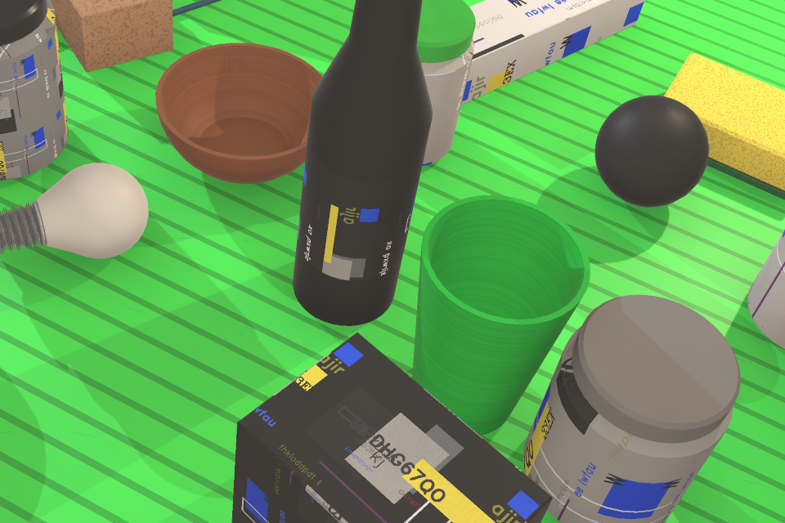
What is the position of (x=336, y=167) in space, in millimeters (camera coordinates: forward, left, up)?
(539, 27, 46)

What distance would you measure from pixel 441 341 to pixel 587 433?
8.1cm

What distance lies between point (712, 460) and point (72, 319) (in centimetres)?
35.7

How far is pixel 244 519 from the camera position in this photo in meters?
0.431

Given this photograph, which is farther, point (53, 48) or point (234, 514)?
point (53, 48)

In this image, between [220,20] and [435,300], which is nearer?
[435,300]

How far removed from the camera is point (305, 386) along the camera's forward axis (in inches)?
15.77

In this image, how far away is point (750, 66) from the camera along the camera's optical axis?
844 millimetres

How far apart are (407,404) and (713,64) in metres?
0.479

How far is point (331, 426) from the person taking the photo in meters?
0.391

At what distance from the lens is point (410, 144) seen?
53.0cm

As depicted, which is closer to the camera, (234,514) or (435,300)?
(234,514)

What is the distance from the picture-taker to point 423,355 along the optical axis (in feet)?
1.820

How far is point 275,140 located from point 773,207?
1.098 ft

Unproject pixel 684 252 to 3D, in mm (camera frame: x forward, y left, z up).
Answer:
(701, -185, 5)

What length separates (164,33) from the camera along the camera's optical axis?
2.459 ft

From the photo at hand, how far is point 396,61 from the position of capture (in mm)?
504
